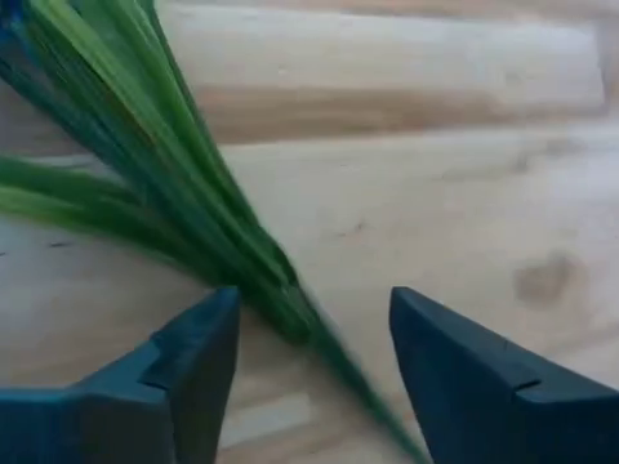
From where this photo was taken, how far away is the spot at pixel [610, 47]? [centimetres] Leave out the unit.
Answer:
20.4
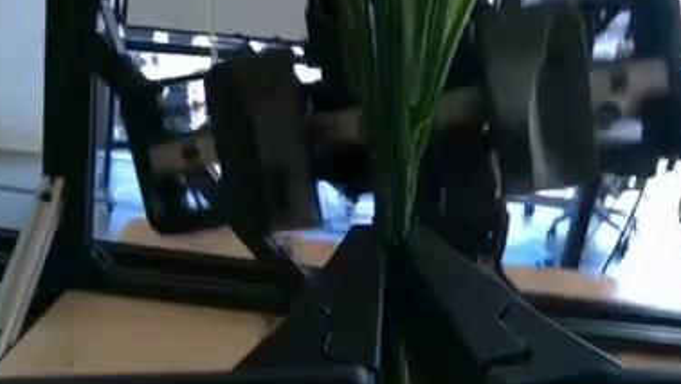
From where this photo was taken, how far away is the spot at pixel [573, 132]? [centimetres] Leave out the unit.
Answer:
16.5
